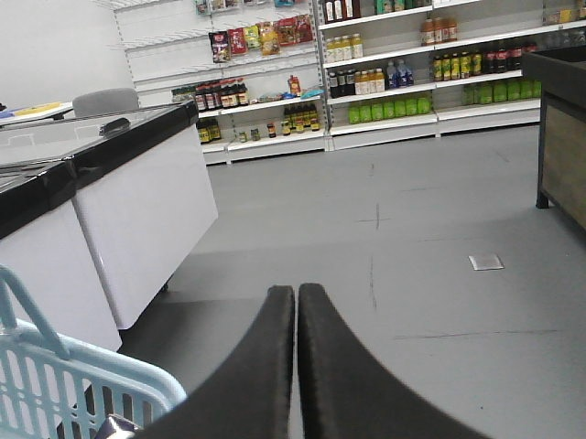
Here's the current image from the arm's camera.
which one is more distant pixel column 367, row 186 or pixel column 316, row 46 pixel column 316, row 46
In this picture, how far from the camera is pixel column 69, row 136 in m? 1.68
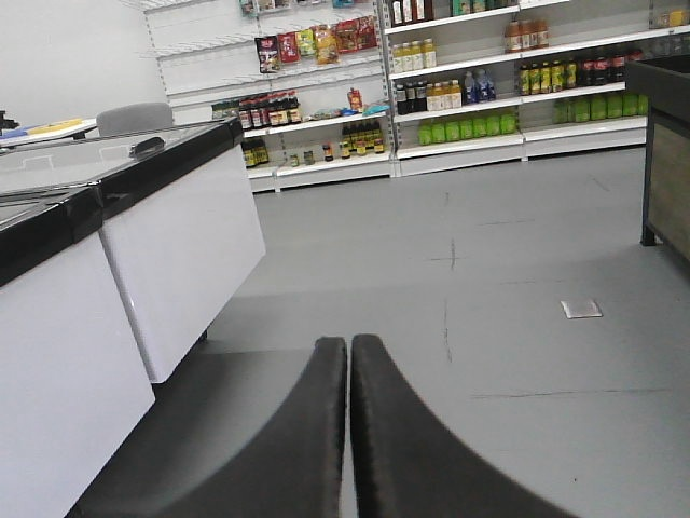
which one is more distant pixel column 390, row 132 or pixel column 165, row 214 pixel column 390, row 132
In this picture, how far from the camera is pixel column 76, row 338 in m? 1.01
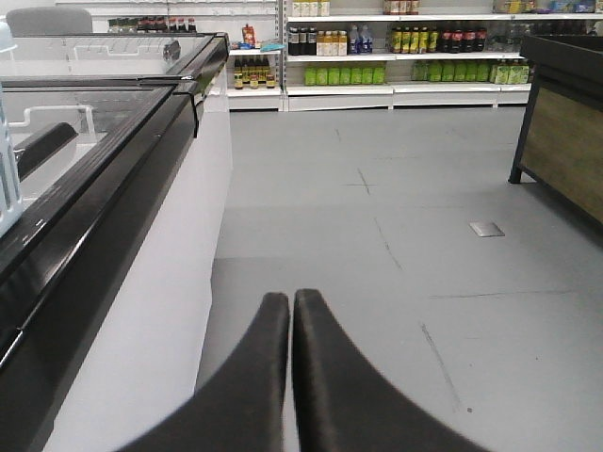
which one is more distant pixel column 559, row 56 or pixel column 555, row 340 pixel column 559, row 56
In this picture, how far from the camera is pixel column 529, row 175 in m? 2.36
